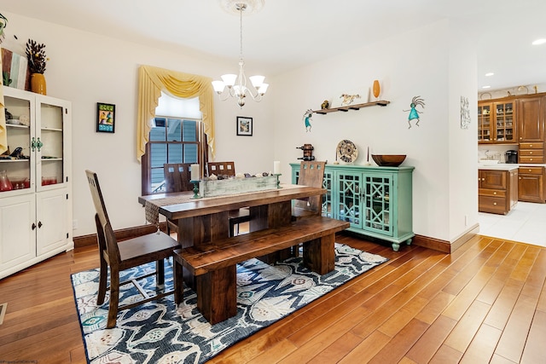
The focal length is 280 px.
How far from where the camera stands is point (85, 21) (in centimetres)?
331

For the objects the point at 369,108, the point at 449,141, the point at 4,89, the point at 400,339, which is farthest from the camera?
the point at 369,108

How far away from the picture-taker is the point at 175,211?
6.57 ft

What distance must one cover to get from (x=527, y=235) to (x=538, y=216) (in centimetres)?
167

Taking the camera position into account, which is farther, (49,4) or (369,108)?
(369,108)

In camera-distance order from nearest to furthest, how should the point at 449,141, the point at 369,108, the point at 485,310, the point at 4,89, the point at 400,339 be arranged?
the point at 400,339 → the point at 485,310 → the point at 4,89 → the point at 449,141 → the point at 369,108

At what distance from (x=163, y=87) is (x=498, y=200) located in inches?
245

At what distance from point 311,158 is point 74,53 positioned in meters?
3.61

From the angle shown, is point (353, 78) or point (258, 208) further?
point (353, 78)

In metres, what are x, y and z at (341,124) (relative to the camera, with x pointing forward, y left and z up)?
(4.54, -1.10, 0.91)

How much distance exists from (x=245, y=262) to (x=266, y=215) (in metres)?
0.64

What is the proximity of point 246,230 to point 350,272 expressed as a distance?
200cm

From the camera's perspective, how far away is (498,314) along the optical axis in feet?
6.95

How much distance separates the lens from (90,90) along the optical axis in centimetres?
366

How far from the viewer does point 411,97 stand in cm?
364

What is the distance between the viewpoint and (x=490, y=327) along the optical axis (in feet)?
6.41

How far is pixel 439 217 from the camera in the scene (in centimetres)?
349

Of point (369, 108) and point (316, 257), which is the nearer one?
point (316, 257)

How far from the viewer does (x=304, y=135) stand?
17.0 ft

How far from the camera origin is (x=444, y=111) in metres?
3.35

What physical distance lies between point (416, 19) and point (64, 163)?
14.5 feet

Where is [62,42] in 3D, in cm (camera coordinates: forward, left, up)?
(345, 254, 169)

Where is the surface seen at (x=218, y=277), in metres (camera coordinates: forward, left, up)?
(2.02, 0.38, -0.68)
